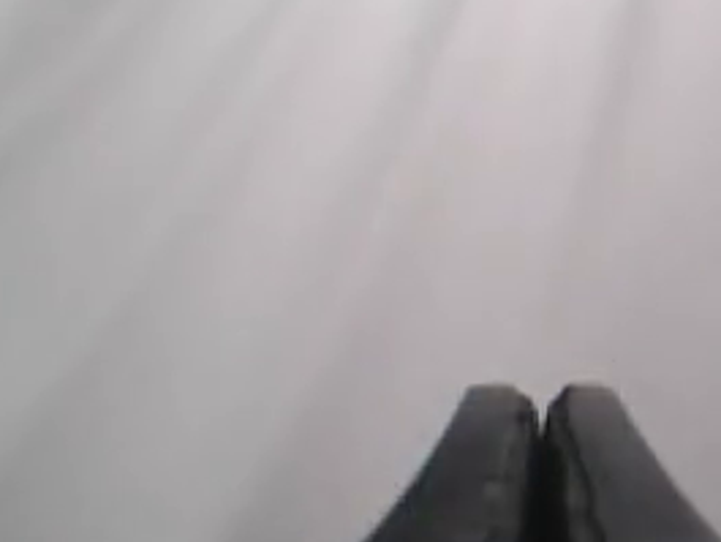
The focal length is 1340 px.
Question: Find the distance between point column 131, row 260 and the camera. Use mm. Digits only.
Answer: 847

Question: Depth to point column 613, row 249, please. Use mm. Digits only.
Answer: 796

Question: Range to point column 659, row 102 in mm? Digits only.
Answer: 779

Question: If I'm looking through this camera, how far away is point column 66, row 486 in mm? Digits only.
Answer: 834

